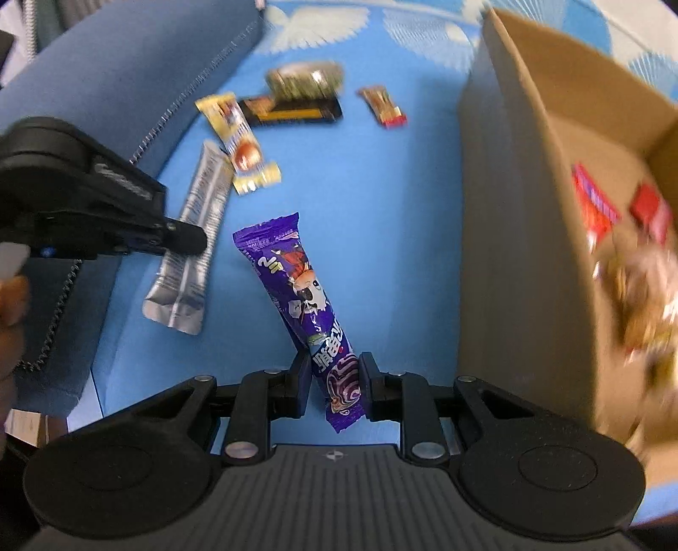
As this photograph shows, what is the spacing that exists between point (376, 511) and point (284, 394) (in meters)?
0.056

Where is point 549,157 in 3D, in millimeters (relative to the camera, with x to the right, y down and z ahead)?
(85, -51, 98)

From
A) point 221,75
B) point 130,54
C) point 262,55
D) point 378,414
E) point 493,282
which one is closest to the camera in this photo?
point 378,414

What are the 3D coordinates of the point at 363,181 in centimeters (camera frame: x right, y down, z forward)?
(2.2, -8.4, 24.9)

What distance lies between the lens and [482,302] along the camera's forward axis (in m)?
0.167

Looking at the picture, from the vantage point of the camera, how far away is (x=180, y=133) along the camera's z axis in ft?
0.937

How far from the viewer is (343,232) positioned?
229mm

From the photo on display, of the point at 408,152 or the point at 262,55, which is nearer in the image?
the point at 408,152

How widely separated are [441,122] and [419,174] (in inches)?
3.45

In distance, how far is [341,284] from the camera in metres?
0.212

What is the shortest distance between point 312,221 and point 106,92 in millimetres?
211

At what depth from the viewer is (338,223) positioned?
0.762 feet

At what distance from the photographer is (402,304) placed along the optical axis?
206 mm

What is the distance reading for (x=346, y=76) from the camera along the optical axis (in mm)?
322

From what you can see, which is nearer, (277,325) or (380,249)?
(277,325)

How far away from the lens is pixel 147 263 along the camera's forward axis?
224mm

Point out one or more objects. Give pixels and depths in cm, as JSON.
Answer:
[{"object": "cardboard box", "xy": [529, 178], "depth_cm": 11.8}, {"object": "purple snack bar", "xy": [305, 304], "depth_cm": 14.0}]

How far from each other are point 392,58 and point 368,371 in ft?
1.346
